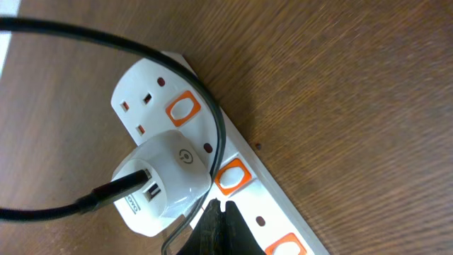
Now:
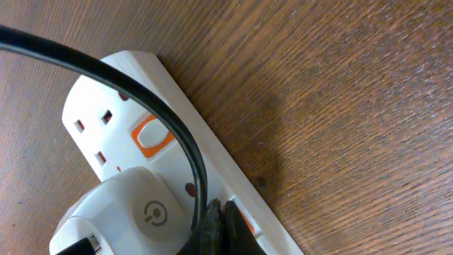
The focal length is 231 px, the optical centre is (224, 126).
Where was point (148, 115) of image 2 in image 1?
[180, 95]
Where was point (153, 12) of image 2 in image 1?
[181, 24]
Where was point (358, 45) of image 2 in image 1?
[322, 47]
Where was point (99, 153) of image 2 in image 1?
[139, 126]
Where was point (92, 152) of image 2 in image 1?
[133, 126]
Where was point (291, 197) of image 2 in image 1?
[279, 156]
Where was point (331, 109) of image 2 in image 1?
[305, 91]
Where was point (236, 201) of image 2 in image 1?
[239, 156]
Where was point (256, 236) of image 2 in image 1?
[253, 180]
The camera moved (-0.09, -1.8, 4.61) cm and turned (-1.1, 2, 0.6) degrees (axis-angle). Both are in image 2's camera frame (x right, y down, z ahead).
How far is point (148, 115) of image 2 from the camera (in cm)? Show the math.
Match in image 1: (180, 95)
Lens distortion: small
Corrected for the turn = (180, 95) rotated by (1.1, -2, -0.6) degrees = (171, 91)
Disparity in y = 91 - 115 = -24 px
Pixels from centre = 91 - 126 = -35 px
Depth = (focal length * move down - pixels from centre * move ahead) / disparity = (231 * (-1.8) - (-35) * 4.61) / (-24) = (-415.8 - (-161.35)) / (-24) = -254.45 / (-24) = 10.6 cm
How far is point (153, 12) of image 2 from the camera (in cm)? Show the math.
Match in image 1: (181, 24)
Lens distortion: small
Corrected for the turn = (181, 24) rotated by (1.1, -2, -0.6) degrees = (171, 18)
Disparity in x = 171 - 153 = 18 px
Pixels from centre = 171 - 224 = -53 px
Depth = (focal length * move right - pixels from centre * move ahead) / disparity = (231 * (-0.09) - (-53) * 4.61) / 18 = (-20.79 - (-244.33)) / 18 = 223.54 / 18 = 12.4 cm
